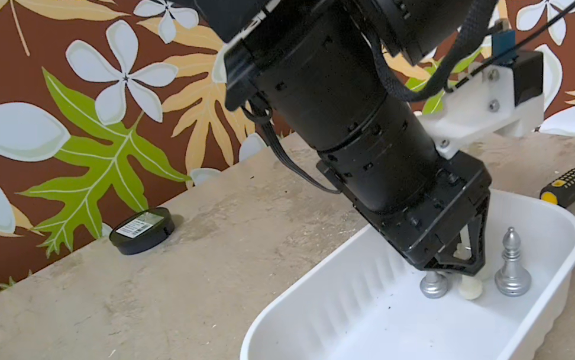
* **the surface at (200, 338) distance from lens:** 39.7 cm
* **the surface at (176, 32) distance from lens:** 74.9 cm
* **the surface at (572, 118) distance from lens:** 51.1 cm
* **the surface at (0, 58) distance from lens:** 63.8 cm
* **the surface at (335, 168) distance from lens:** 22.2 cm
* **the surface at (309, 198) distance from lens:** 57.4 cm
